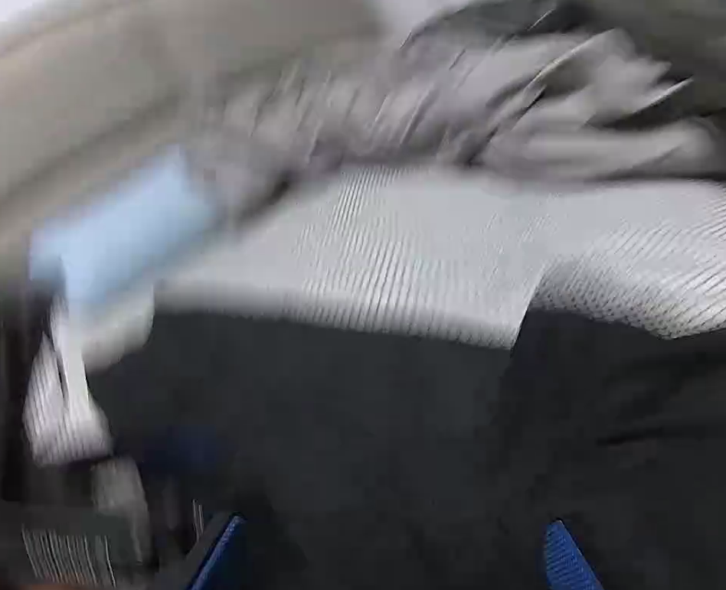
- What depth does the camera see point column 137, row 150 at in mm?
- ~1173 mm.
- What depth does the camera see point column 700, row 166 at in mm?
- ~466 mm.
- What depth does the camera see point column 305, row 298 at in mm?
- ~463 mm.
- What depth does the camera see point column 351, row 194 at in mm?
- ~725 mm.
- What depth does the camera see point column 106, row 534 at in mm?
- ~148 mm.
- What depth does the camera see point column 596, row 198 at in mm?
- ~498 mm.
- Along the viewing direction, how far away is point column 335, row 370 in mm?
- ~326 mm.
